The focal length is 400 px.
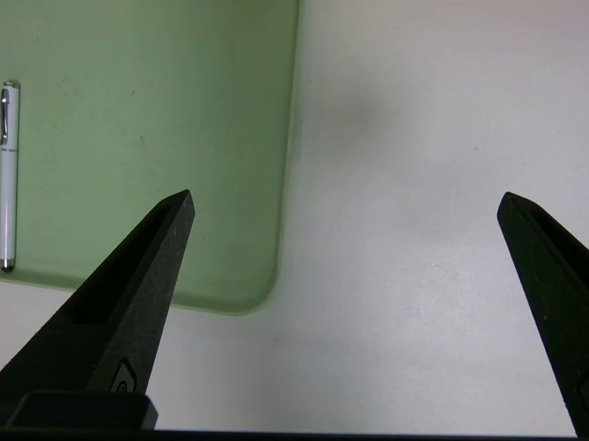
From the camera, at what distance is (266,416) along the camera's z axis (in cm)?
29.4

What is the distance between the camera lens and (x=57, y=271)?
30.5cm

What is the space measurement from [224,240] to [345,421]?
15.8 centimetres

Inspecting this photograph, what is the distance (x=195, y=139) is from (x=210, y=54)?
0.060 metres

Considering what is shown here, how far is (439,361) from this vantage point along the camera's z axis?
0.273 meters

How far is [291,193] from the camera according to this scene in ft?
0.914

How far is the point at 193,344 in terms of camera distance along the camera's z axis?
11.69 inches

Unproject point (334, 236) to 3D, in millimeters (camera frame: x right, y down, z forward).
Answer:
(28, 11, 277)

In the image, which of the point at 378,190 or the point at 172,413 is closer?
the point at 378,190

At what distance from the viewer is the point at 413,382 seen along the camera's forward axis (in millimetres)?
276

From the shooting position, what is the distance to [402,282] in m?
0.273

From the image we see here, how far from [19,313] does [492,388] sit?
1.163 feet

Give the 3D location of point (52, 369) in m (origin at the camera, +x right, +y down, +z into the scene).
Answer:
(-0.042, 0.026, 0.070)

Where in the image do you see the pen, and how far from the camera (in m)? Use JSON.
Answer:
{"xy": [8, 177], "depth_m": 0.299}

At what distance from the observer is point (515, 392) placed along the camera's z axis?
267 millimetres

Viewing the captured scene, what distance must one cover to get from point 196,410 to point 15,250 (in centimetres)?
18.3

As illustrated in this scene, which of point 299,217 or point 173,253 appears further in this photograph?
point 299,217
